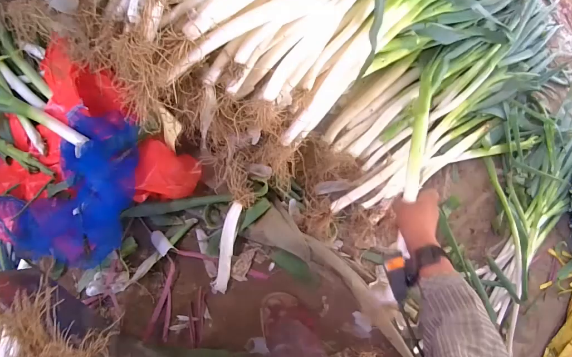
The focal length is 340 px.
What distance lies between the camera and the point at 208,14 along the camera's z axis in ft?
1.169

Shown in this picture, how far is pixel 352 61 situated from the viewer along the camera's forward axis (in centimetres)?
55.3

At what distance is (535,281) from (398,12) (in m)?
0.766

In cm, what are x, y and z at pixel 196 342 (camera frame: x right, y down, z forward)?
(-18.0, 30.5, 58.3)

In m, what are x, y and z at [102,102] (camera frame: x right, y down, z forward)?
(-0.338, -0.139, 0.549)

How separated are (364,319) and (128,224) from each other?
0.501 m

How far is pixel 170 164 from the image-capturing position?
555mm

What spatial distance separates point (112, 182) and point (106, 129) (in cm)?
9.6

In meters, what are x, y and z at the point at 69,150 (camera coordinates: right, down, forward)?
(-0.396, -0.054, 0.529)

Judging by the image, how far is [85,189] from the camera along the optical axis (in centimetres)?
52.1

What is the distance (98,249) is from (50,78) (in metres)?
0.346

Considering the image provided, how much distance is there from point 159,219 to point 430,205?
19.07 inches

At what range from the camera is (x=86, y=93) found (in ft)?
1.768

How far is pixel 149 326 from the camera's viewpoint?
576mm

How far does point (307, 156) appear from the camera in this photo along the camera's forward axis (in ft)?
2.057

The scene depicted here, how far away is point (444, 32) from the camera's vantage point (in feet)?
2.154

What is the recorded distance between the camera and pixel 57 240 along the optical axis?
53.6cm
